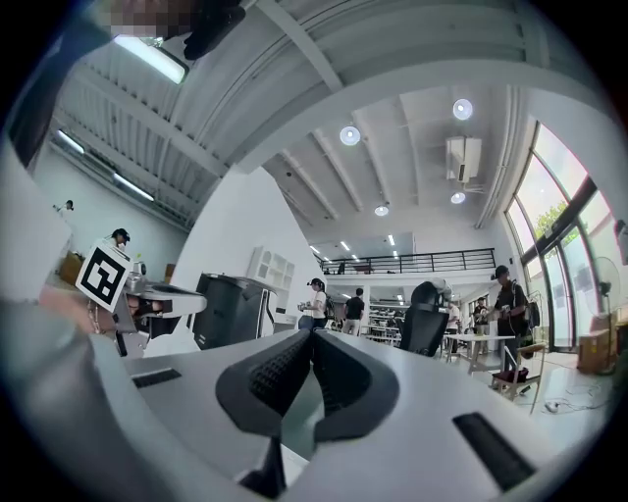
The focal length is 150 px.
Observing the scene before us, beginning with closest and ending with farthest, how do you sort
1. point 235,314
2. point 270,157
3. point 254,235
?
1. point 235,314
2. point 270,157
3. point 254,235

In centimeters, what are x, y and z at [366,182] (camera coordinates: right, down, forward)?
(217.9, -300.2, 568.3)

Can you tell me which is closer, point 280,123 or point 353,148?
point 280,123

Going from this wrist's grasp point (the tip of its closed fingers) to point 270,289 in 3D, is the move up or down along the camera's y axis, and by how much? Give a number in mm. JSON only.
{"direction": "down", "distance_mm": 321}

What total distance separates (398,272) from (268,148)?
20.825 feet

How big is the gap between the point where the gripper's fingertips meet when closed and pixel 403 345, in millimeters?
873

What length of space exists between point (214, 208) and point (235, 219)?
103.5cm

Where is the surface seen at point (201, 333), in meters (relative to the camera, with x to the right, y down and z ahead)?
(-0.996, 0.704, 1.024)

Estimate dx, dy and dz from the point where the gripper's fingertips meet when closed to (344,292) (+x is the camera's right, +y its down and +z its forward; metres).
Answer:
(1.510, 1.866, 7.033)

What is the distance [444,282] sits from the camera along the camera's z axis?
703mm

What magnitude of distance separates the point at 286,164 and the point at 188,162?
12.524 ft

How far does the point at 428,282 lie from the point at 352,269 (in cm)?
645.6

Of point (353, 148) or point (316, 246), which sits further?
point (316, 246)

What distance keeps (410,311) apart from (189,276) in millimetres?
1763

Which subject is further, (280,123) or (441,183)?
(441,183)

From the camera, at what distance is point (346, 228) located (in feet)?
24.431

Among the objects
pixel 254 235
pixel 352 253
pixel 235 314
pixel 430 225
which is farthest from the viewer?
pixel 352 253

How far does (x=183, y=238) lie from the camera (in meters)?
3.466

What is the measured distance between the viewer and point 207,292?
1227 mm

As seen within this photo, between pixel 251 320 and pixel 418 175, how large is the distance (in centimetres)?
672.3

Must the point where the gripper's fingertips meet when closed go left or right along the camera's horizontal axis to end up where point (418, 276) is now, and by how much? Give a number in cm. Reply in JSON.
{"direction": "right", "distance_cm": 404.2}

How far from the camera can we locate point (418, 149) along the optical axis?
3.736 m

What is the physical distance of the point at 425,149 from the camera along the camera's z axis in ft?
11.931

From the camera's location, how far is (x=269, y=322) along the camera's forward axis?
4.664 feet

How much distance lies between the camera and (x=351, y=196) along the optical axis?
635.4 cm

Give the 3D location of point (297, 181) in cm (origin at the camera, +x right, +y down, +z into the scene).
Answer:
(-69.4, -298.7, 572.7)

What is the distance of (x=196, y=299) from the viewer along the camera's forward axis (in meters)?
0.199
